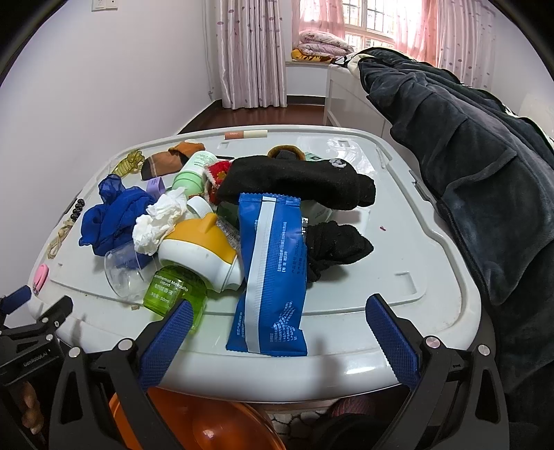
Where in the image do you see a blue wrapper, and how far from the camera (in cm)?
[272, 277], 12.9 cm

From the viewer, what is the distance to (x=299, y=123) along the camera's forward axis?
4.606 feet

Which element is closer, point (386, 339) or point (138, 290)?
point (386, 339)

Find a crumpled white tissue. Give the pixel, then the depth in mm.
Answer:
[159,221], 139 mm

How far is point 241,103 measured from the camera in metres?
1.620

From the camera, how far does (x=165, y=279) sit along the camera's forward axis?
131 millimetres

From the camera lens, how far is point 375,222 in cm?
23.0

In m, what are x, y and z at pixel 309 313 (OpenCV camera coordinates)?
(0.024, 0.060, 0.164)

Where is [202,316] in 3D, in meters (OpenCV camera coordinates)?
(-0.064, 0.065, 0.162)

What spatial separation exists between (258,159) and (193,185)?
0.097m

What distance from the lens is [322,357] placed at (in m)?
0.139

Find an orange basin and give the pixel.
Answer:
(221,425)

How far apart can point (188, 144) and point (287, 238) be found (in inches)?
11.18

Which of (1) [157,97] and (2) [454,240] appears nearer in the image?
(2) [454,240]

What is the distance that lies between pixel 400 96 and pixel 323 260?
0.421m

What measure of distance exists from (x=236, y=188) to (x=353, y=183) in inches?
3.70

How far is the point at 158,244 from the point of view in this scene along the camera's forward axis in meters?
0.140

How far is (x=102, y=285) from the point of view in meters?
0.175

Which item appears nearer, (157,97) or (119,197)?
(119,197)

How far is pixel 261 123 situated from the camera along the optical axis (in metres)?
1.418

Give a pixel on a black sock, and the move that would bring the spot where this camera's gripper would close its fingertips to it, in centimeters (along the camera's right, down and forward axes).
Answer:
(297, 182), offset (1.3, -8.1, 3.1)
